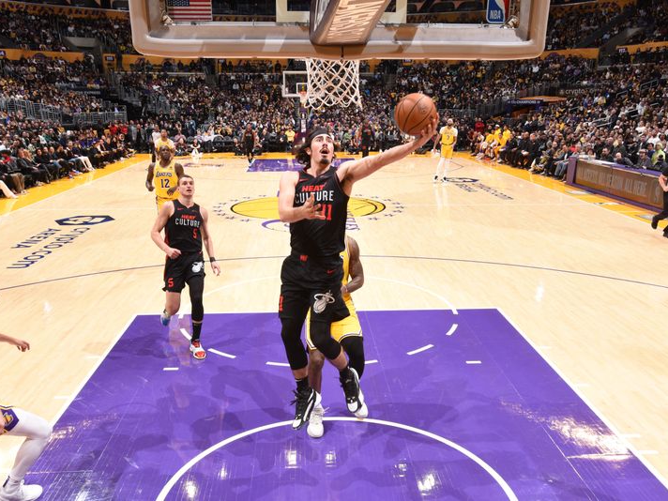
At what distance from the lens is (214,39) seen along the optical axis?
561 centimetres

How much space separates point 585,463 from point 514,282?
3.96 m

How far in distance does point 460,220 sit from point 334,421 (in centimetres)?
795

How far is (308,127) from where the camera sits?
24920 mm

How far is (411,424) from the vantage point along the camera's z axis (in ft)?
13.2

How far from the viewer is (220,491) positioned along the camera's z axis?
131 inches

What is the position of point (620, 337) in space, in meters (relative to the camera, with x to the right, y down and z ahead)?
(3.00, 0.91, 5.67)

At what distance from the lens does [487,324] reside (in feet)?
19.3

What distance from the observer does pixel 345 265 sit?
13.9 feet

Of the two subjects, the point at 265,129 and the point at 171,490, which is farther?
the point at 265,129

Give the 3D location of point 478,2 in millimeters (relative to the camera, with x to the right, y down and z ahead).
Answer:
(1733, -2969, 6461)

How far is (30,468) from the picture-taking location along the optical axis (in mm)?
3476

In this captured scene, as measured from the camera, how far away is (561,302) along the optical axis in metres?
6.65

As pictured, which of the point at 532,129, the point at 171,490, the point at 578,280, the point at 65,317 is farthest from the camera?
the point at 532,129

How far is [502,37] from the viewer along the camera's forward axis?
5.81 meters

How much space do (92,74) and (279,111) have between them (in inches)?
473

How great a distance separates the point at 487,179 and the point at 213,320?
1299 cm

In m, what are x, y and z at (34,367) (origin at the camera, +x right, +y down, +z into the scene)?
(-2.77, 1.08, 4.91)

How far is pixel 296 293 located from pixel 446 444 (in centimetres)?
152

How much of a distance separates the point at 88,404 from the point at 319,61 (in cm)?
778

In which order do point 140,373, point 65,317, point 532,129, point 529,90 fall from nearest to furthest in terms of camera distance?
1. point 140,373
2. point 65,317
3. point 532,129
4. point 529,90

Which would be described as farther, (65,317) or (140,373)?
(65,317)
